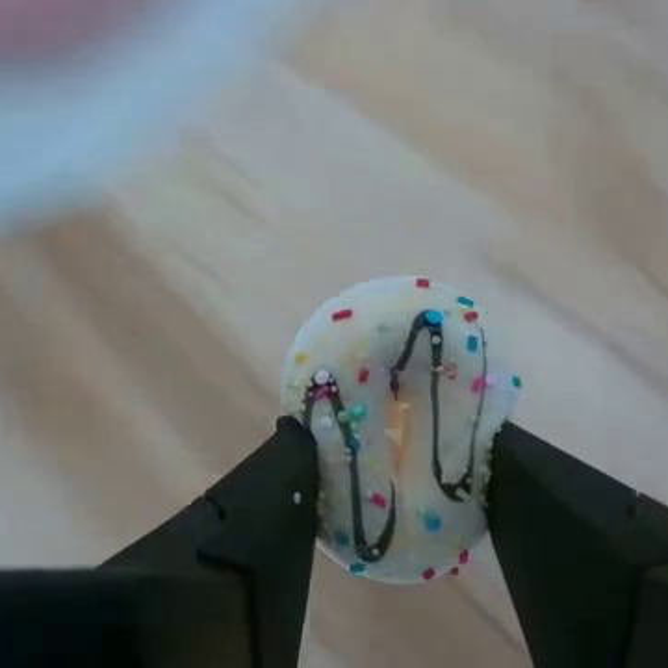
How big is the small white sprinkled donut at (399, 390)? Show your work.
Real span ≈ 5.0 cm
Opposite edges: (355, 572), (425, 278)
Span in pixels = √((425 - 355)² + (572 - 278)²) = 302 px
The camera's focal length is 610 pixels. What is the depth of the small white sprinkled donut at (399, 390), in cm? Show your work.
Depth = focal length × real span / span in pixels = 610 × 5.0 / 302 = 10.1 cm
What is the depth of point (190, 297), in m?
0.211
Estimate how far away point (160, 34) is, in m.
0.243
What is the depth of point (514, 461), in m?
0.089
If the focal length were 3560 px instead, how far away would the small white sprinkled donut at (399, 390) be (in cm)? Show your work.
Depth = focal length × real span / span in pixels = 3560 × 5.0 / 302 = 58.9 cm
